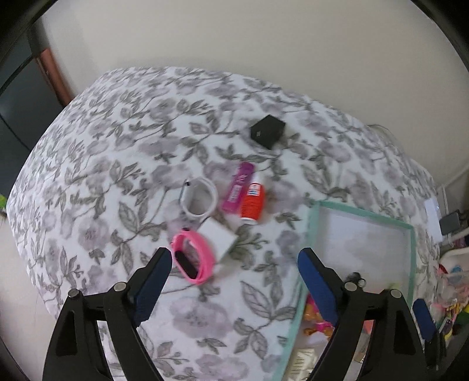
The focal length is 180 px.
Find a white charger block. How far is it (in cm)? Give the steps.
Location: (220, 238)
Opposite edges: (199, 228), (228, 250)
Span in the image = √((228 − 199)² + (250 − 228)²) = 36 px
True span ≈ 4.4 cm
Depth = focal length × true span / span in the image = 180 × 4.4 / 36 = 22.0 cm
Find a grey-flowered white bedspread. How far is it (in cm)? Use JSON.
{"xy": [93, 200], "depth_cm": 25.0}
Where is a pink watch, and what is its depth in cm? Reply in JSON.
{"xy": [196, 277], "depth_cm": 20.3}
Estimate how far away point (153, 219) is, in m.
0.24
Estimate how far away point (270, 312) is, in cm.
19.7
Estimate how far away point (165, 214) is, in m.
0.25
